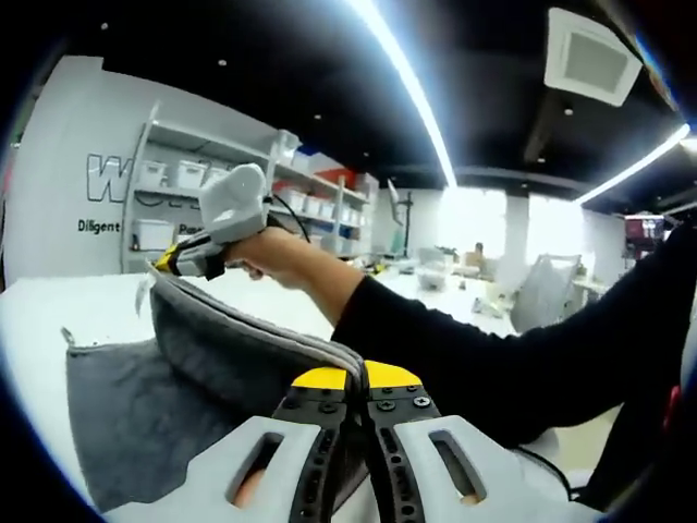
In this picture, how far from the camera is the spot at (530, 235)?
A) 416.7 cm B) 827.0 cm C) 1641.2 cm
A
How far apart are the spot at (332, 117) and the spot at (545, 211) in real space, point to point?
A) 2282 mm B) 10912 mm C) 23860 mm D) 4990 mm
D
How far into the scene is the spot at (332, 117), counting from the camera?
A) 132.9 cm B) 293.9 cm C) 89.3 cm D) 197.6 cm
B
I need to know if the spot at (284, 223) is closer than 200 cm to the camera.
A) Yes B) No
B
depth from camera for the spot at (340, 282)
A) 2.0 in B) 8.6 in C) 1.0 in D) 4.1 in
B
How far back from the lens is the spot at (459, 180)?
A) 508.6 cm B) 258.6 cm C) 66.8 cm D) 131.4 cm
A
